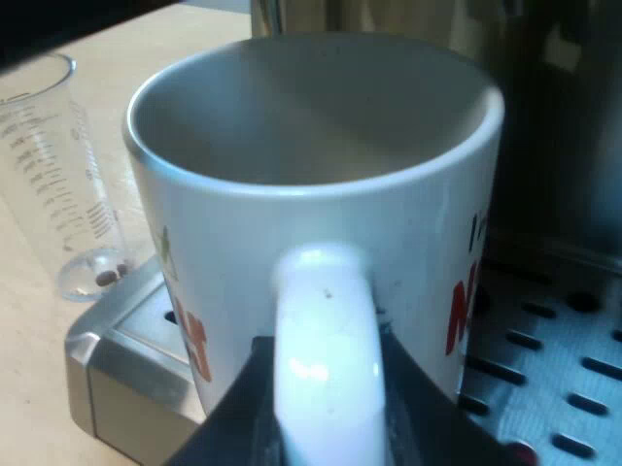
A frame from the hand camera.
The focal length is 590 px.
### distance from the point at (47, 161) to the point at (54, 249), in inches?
Around 2.1 inches.

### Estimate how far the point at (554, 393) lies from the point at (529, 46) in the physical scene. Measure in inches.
It comes to 4.3 inches.

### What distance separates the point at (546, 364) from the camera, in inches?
7.4 inches.

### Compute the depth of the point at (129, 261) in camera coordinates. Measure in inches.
I'd say 12.3 inches.

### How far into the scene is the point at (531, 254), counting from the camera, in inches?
It's 8.8 inches away.

